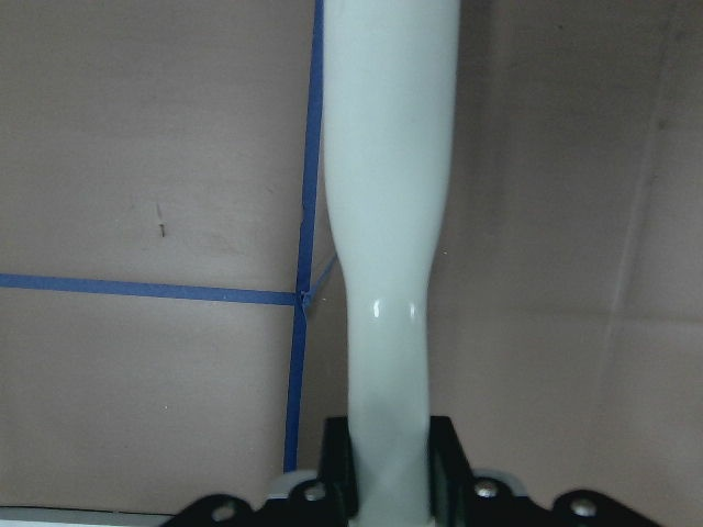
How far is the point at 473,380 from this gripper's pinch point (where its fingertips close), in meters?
0.26

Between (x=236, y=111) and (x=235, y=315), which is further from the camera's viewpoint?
(x=235, y=315)

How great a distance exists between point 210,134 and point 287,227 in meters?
0.08

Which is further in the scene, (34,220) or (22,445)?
(22,445)

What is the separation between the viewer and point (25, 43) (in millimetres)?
332

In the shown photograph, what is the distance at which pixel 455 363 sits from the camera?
1.298 ft

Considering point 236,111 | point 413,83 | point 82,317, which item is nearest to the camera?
point 413,83

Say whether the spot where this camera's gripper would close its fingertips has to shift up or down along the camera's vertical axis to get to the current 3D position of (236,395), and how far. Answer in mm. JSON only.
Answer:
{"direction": "down", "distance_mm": 43}

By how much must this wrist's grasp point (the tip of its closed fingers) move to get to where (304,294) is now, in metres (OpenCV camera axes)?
(-0.049, -0.036, 0.217)

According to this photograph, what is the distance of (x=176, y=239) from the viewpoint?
36.5cm

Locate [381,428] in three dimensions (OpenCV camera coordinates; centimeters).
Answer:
(0.7, 4.4, 13.9)

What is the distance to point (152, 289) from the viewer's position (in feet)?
1.22

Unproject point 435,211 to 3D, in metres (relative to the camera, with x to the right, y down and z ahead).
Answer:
(0.023, -0.016, 0.147)

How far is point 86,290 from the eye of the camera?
37.0 cm

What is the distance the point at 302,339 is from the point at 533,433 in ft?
0.66

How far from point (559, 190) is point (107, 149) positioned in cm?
32.0

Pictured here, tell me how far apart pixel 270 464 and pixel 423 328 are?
31.0cm

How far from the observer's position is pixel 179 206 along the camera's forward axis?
0.36 meters

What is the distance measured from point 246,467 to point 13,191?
0.27 meters

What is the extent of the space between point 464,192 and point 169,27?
0.23 metres

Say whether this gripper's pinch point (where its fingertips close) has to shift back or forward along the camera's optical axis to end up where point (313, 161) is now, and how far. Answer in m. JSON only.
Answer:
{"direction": "forward", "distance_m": 0.197}

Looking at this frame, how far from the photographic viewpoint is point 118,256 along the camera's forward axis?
366 mm

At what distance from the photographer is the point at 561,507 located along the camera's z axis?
0.352 feet

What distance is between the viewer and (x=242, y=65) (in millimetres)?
341

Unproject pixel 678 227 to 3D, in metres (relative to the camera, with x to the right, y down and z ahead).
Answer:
(0.241, -0.028, 0.379)

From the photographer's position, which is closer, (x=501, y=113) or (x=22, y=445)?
(x=501, y=113)

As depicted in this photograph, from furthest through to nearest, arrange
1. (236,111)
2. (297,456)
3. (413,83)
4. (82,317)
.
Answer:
(297,456), (82,317), (236,111), (413,83)
